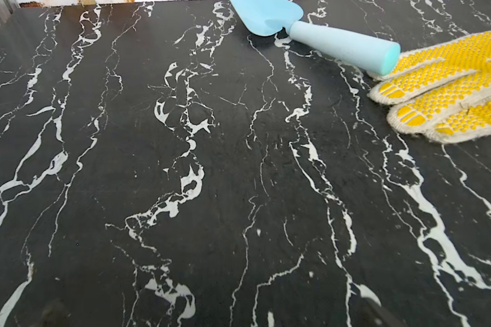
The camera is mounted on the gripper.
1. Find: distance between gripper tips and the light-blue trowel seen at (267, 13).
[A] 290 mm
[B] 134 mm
A
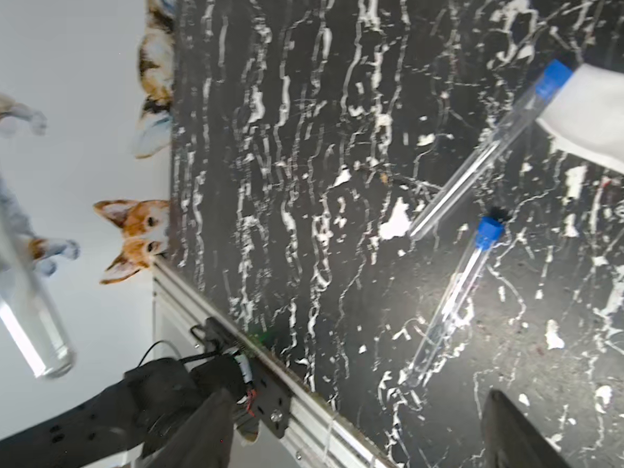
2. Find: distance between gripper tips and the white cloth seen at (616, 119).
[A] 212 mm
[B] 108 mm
A
